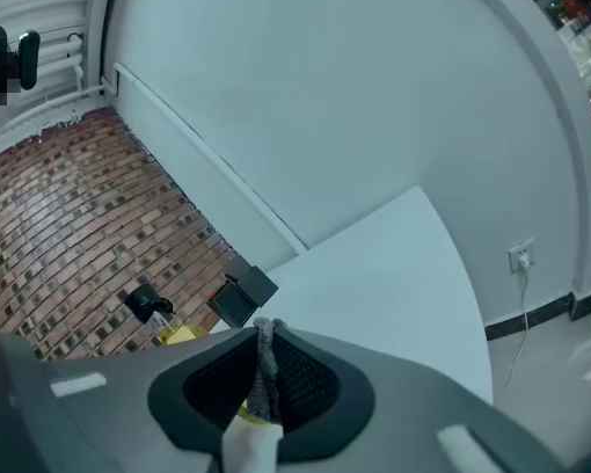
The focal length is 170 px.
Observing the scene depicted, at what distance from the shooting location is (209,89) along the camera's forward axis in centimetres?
45.1

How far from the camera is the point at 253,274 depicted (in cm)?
48.8

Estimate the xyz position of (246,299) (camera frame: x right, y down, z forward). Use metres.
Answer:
(-0.141, 0.185, 0.474)

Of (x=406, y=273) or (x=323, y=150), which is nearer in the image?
(x=406, y=273)

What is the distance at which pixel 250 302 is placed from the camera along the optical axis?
0.48 m

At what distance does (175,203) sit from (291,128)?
740mm

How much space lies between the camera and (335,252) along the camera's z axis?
0.44 metres

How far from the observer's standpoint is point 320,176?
48.8 cm

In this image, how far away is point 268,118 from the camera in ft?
1.47

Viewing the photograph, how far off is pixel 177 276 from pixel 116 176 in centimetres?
66.1

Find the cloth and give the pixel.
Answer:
(264,375)

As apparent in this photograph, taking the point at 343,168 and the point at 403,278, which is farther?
the point at 343,168

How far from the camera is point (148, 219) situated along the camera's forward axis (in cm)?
67.4

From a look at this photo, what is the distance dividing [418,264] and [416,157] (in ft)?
0.95

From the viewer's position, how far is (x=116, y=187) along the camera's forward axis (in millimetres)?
606

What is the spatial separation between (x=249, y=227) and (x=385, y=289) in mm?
622

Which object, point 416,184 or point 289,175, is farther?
point 289,175

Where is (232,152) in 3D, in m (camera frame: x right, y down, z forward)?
(-0.219, -0.306, 0.568)
